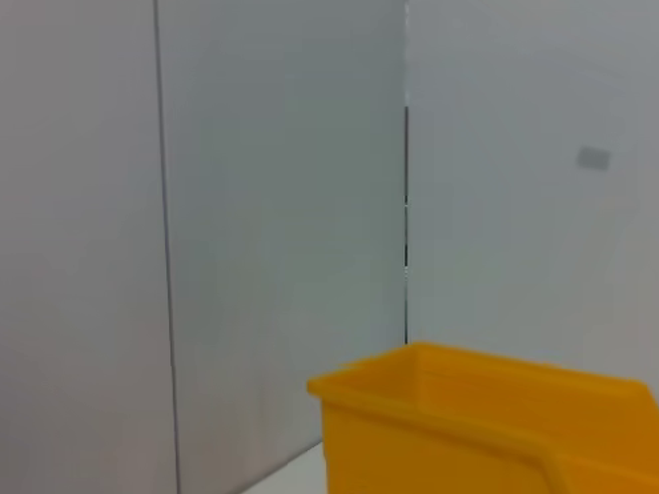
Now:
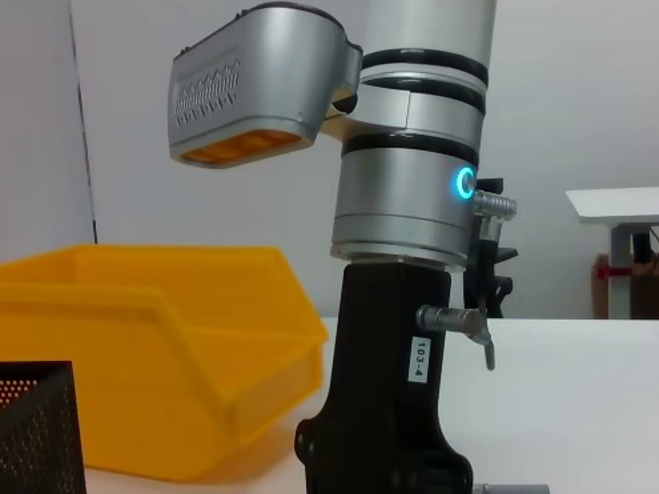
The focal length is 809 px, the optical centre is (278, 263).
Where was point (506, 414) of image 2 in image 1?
out of view
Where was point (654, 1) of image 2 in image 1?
out of view
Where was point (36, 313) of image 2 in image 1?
[409, 431]
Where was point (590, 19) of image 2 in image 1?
out of view
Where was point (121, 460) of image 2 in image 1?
out of view
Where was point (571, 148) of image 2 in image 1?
out of view
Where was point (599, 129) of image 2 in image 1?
out of view
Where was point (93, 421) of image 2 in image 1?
out of view
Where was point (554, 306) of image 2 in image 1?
out of view
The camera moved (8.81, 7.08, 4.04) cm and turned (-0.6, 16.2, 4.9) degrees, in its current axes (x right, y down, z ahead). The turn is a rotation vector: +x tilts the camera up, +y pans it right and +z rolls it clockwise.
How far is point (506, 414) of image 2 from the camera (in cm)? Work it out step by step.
In image 1: out of view, so can't triangulate
Depth ≈ 54.9 cm
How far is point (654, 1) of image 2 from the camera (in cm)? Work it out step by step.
In image 1: out of view, so can't triangulate
Depth ≈ 242.3 cm
